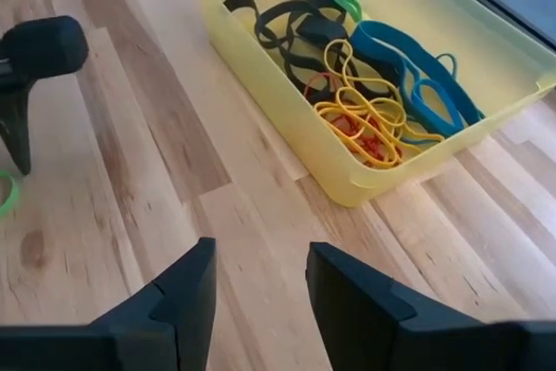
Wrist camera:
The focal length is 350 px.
<question>distance left right from fingers to the shallow translucent yellow plastic bin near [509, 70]? Report lengths in centimeters.</question>
<answer>21 centimeters right</answer>
<question>how far is the shallow translucent yellow plastic bin in front of gripper along the direction its pointing
Report lengths in centimeters.</question>
<answer>19 centimeters</answer>
<question>wrist view, fingers at the shallow translucent yellow plastic bin, up or down?</question>
<answer>Up</answer>
